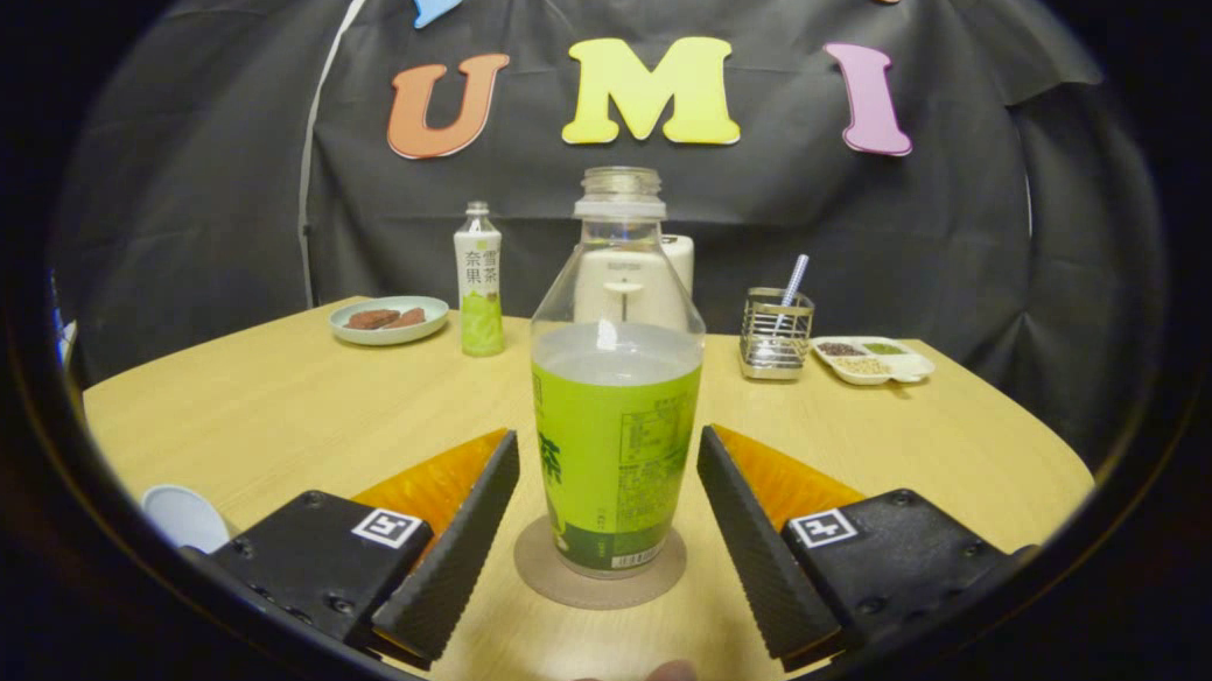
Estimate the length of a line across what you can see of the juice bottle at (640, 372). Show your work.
Physical size ~ 5.7 cm
Opposite edges: (532, 372), (699, 372)
Apparent size = 699 - 532 = 167 px
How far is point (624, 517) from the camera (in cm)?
12.2
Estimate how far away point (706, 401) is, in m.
0.36
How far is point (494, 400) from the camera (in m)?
0.35
